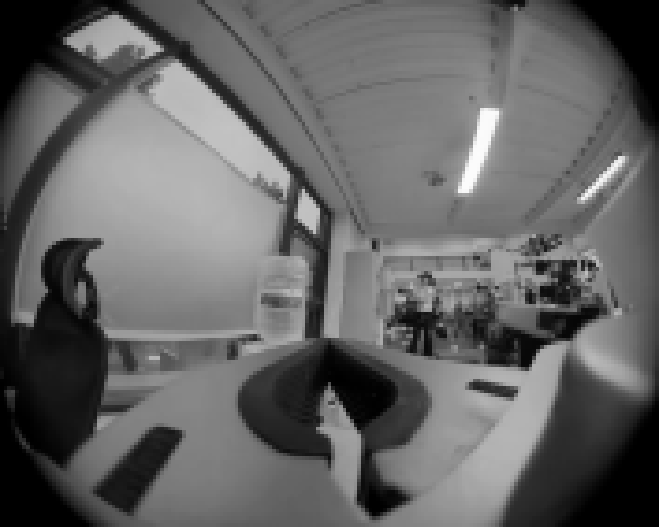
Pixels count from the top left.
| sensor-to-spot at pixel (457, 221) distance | 2.57 m |
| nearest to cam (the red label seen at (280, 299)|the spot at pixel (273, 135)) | the red label seen at (280, 299) |
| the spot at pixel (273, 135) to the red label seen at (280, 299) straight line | 1.57 m |
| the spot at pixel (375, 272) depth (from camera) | 2.03 m |
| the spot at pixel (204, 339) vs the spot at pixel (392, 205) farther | the spot at pixel (392, 205) |
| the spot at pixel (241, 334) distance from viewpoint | 1.05 m |
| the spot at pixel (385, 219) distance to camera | 3.10 m |
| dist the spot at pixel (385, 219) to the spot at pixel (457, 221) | 1.51 m |
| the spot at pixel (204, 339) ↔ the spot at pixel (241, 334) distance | 0.30 m |
